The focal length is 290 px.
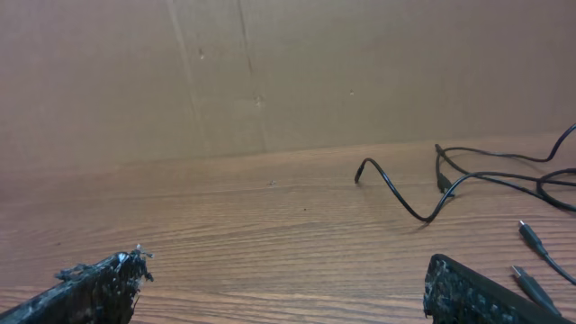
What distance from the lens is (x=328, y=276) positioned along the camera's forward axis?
320 mm

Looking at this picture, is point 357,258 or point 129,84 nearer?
point 357,258

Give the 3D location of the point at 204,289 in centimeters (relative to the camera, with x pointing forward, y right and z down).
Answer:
(33.0, -9.2, 14.7)

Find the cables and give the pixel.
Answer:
(504, 180)

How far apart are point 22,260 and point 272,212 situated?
0.378 m

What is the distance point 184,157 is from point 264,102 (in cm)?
24.6

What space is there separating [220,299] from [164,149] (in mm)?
481

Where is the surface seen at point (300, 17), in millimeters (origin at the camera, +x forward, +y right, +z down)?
(534, 27, -263)

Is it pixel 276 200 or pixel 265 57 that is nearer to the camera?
pixel 276 200

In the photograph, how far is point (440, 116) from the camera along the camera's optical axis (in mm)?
569

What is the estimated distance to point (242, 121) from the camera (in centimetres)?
64.0

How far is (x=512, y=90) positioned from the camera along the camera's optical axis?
529 millimetres

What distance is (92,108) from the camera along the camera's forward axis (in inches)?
26.98

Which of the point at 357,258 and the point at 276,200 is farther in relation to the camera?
the point at 276,200

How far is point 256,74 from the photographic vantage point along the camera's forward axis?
593 mm

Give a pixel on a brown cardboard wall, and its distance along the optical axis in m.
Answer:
(269,73), 0.587 m

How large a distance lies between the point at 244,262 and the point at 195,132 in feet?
1.298

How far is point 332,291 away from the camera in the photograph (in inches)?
11.89

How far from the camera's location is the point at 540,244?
1.006ft
